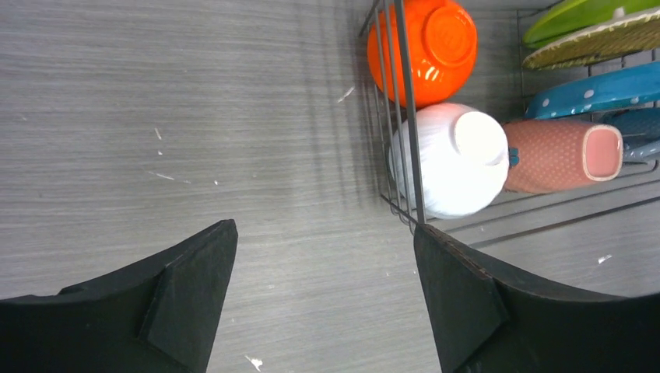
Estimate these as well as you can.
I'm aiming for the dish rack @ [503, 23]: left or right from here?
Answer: right
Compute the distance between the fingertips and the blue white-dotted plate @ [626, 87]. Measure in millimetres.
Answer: 305
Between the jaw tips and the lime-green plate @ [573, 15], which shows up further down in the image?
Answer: the jaw tips
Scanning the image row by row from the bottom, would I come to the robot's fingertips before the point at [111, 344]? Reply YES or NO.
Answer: NO
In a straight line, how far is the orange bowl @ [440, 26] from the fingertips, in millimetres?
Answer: 233
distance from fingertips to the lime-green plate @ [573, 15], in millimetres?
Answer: 350
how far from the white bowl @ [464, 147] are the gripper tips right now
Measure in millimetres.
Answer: 190
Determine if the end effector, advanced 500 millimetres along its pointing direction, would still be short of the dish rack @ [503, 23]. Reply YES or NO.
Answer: NO
